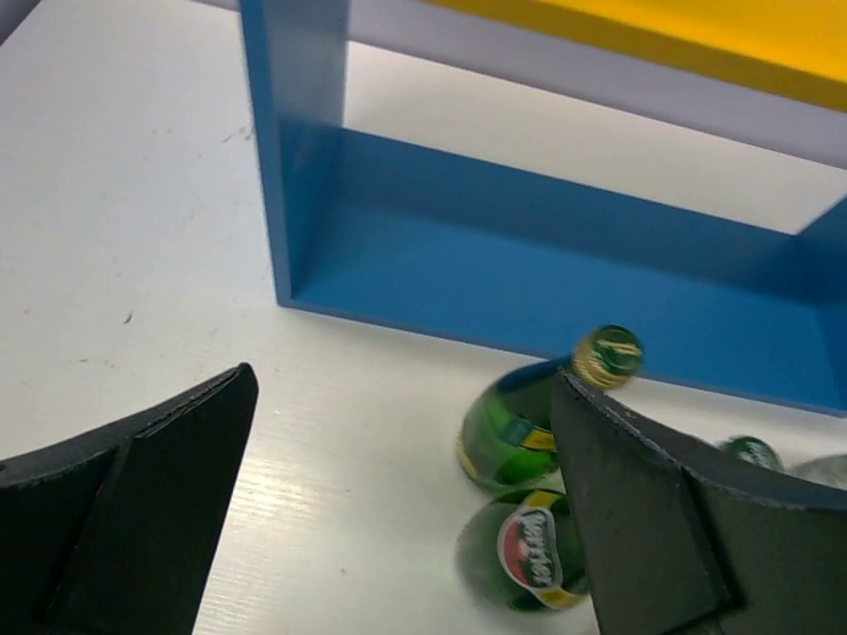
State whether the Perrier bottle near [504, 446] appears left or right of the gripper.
To line up with the Perrier bottle near [504, 446], the gripper must shift right.
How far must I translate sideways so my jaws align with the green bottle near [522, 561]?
Lining my fingers up with the green bottle near [522, 561] takes a sideways move of 5.5 cm right.
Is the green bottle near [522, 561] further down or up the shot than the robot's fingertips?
The green bottle near [522, 561] is further down in the shot.
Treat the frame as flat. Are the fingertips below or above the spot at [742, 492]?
In the frame, the fingertips are above the spot at [742, 492].
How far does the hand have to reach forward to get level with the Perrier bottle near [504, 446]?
Counting only the direction the gripper points, the Perrier bottle near [504, 446] is ahead of the jaw tips by 5.4 cm.
